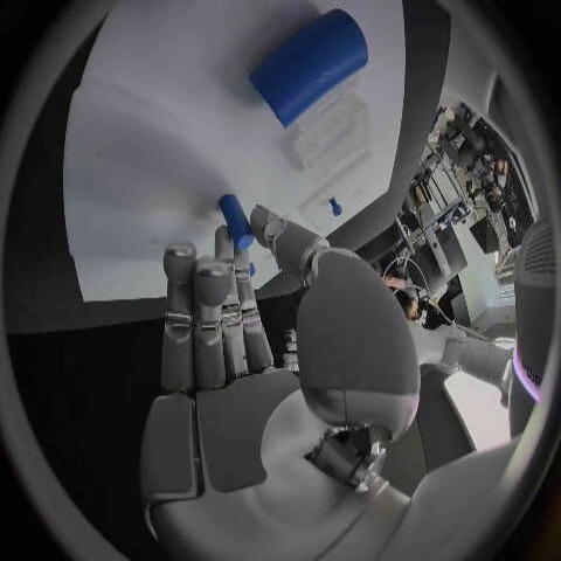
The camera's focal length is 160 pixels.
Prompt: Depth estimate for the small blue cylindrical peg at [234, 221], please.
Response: The range from the camera to the small blue cylindrical peg at [234, 221] is 11.5cm.

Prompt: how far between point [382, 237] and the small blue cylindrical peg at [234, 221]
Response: In the real scene, point [382, 237] and the small blue cylindrical peg at [234, 221] are separated by 159.3cm, point to point.

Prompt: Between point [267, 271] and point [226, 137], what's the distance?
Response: The distance from point [267, 271] to point [226, 137] is 27.8cm.

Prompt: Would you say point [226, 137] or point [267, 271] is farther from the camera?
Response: Seen from the camera, of point [226, 137] and point [267, 271] the further one is point [267, 271].

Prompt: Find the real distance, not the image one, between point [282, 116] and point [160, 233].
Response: Point [160, 233] lies at a distance from point [282, 116] of about 12.4cm.

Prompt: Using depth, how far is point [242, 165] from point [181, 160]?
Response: The distance from point [242, 165] to point [181, 160] is 4.7cm.

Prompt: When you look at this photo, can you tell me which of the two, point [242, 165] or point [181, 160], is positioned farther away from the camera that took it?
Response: Comparing point [181, 160] and point [242, 165], the more distant object is point [242, 165].

